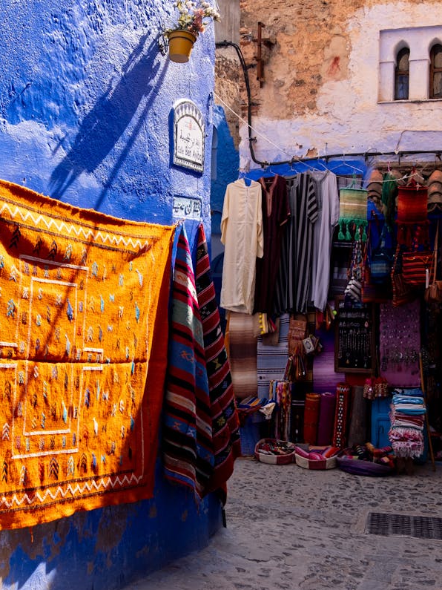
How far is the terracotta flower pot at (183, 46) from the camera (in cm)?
547.3
